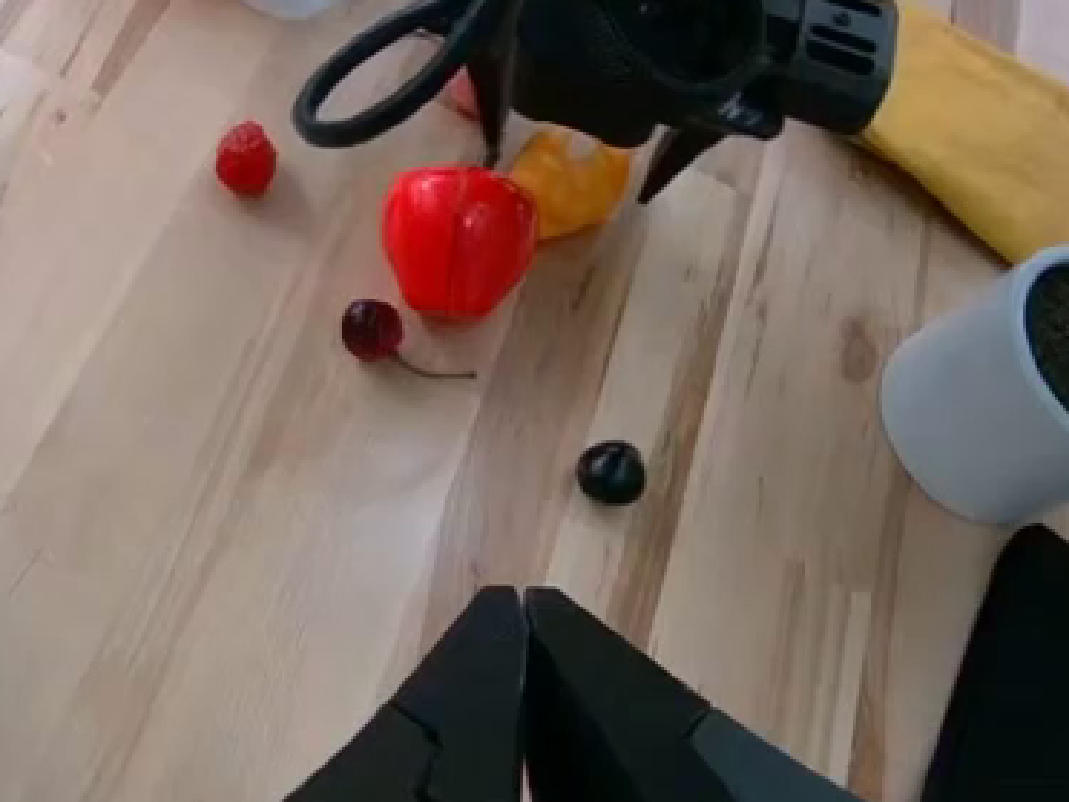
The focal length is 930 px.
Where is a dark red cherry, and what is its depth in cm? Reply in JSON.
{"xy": [375, 329], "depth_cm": 33.5}
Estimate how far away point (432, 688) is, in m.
0.08
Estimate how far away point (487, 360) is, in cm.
36.3
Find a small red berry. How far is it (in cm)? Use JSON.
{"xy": [248, 156], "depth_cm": 34.4}
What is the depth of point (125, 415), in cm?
31.9
